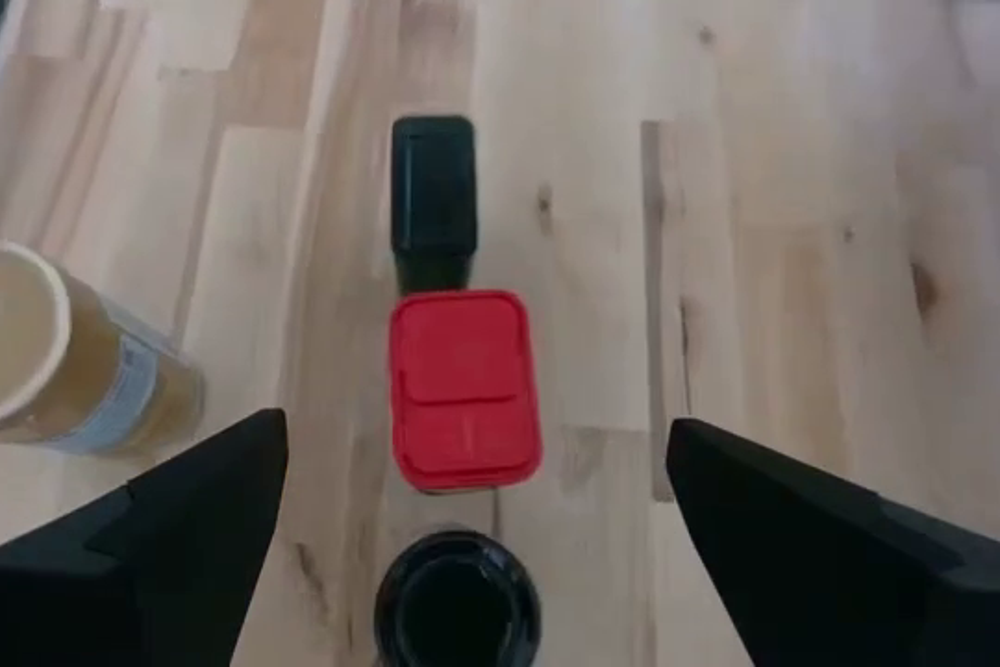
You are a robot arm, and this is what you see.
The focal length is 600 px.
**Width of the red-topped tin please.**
4.8 cm

